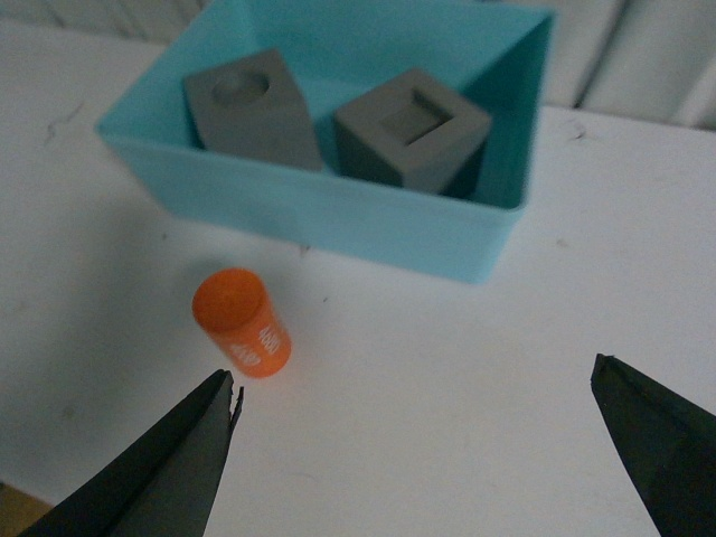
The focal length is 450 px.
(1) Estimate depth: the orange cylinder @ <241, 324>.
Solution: Seen from the camera, the orange cylinder @ <241, 324> lies at a depth of 26.0 cm.
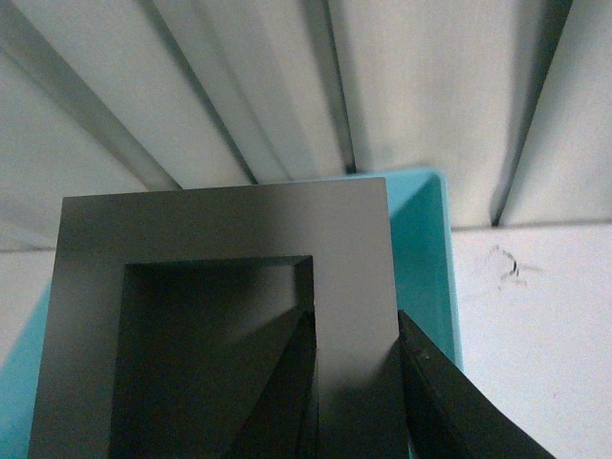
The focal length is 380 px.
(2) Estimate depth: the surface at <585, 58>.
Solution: Seen from the camera, the surface at <585, 58> lies at a depth of 18.0 cm.
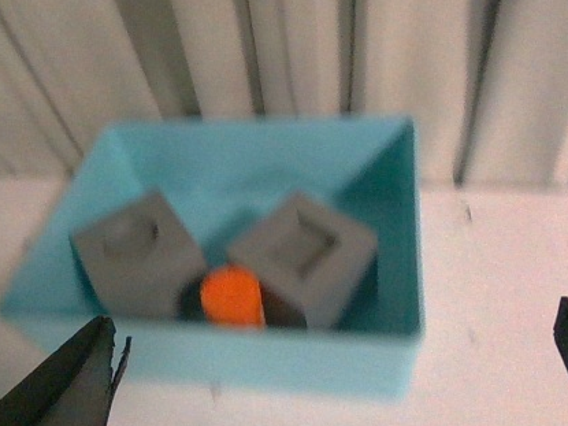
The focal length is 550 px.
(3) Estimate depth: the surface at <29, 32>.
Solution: Seen from the camera, the surface at <29, 32> lies at a depth of 50.4 cm.
